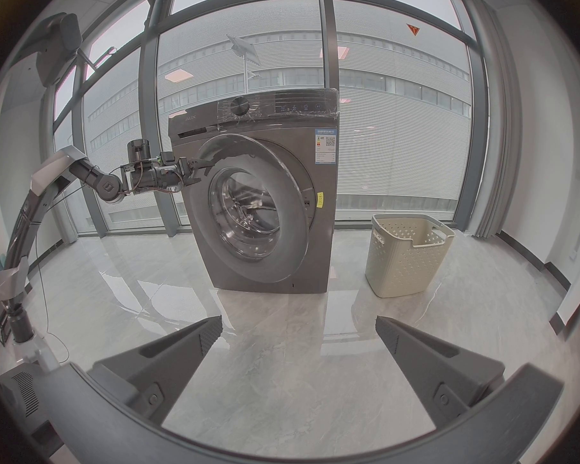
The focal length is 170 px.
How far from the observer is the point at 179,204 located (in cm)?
143.5

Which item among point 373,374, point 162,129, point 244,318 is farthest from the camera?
point 162,129

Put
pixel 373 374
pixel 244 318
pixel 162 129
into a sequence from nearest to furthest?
pixel 373 374, pixel 244 318, pixel 162 129

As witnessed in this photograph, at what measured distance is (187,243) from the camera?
4.278 feet

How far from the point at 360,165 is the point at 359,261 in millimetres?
745

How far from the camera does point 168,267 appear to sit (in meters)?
1.000

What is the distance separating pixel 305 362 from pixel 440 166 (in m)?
1.791

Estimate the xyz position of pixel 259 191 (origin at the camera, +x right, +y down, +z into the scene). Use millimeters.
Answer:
(-106, -142, 569)

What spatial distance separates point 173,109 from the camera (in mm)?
1019

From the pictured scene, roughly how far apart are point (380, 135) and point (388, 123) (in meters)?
0.124

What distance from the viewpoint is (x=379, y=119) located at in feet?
3.274

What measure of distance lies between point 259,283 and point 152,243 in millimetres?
1314

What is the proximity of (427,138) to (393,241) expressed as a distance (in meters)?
1.196

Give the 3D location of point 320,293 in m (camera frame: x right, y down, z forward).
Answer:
(0.152, 0.308, 0.787)

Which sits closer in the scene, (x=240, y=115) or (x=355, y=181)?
(x=240, y=115)

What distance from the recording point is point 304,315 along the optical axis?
26.75 inches

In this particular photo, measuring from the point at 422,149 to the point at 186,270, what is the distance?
6.666ft

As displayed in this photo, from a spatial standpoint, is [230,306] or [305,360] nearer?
[305,360]

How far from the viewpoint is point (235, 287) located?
0.800 meters

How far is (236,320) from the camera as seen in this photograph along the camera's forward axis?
0.664 m

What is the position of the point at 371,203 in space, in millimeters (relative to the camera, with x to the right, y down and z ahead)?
(706, -248, 1334)

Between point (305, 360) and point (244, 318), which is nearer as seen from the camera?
point (305, 360)

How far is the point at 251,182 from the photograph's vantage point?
21.78 inches
